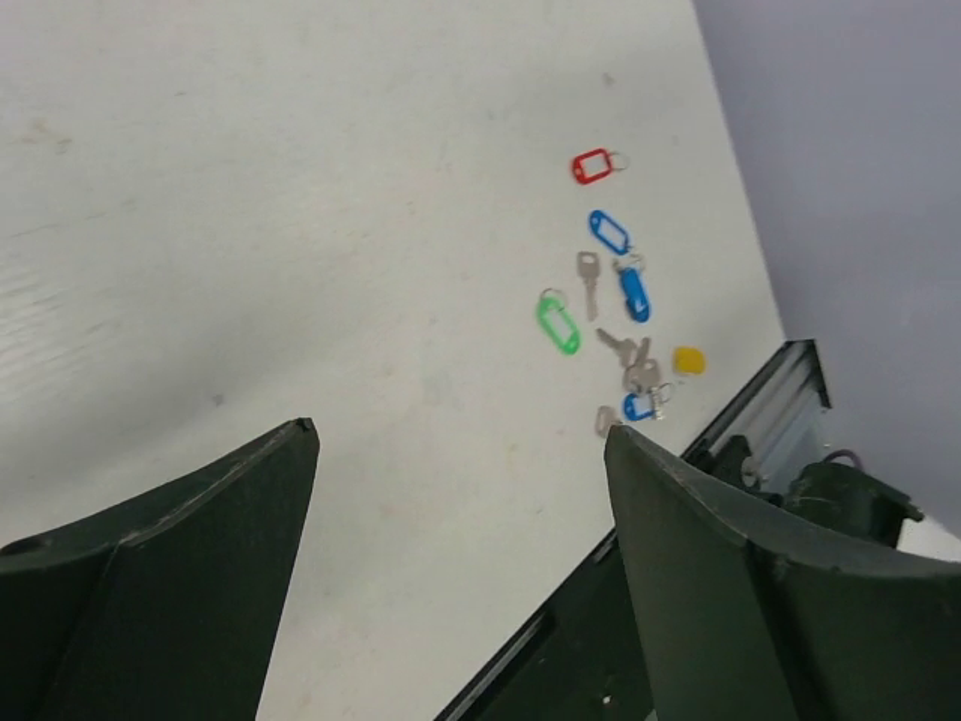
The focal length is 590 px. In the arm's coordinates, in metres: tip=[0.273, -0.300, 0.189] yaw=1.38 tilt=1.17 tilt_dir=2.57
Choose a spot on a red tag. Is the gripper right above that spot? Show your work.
Red tag: pixel (592, 165)
Where the gripper would land: (234, 438)
Gap right in the picture ≈ 0.254 m
Gap up in the picture ≈ 0.217 m
Picture right, in the arm's axes = (cos(yaw), sin(yaw)) = (cos(1.38), sin(1.38)) = (0.190, 0.982)
Picture up, in the arm's axes = (-sin(yaw), cos(yaw)) = (-0.982, 0.190)
Move = gap right × picture right + gap up × picture up = 0.254 × (0.190, 0.982) + 0.217 × (-0.982, 0.190) = (-0.165, 0.291) m
New position = tip + move = (0.273, -0.300) + (-0.165, 0.291) = (0.108, -0.009) m
Length of the move = √((-0.165)² + 0.291²) = 0.335 m
Lined up (within 0.02 m)? 0.335 ≥ 0.02, so no
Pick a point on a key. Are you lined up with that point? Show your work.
Key: pixel (589, 263)
Where the gripper would land: (234, 438)
Gap right in the picture ≈ 0.252 m
Gap up in the picture ≈ 0.138 m
Picture right, in the arm's axes = (cos(yaw), sin(yaw)) = (cos(1.38), sin(1.38)) = (0.190, 0.982)
Picture up, in the arm's axes = (-sin(yaw), cos(yaw)) = (-0.982, 0.190)
Move = gap right × picture right + gap up × picture up = 0.252 × (0.190, 0.982) + 0.138 × (-0.982, 0.190) = (-0.088, 0.274) m
New position = tip + move = (0.273, -0.300) + (-0.088, 0.274) = (0.185, -0.026) m
Length of the move = √((-0.088)² + 0.274²) = 0.288 m
Lined up (within 0.02 m)? 0.288 ≥ 0.02, so no
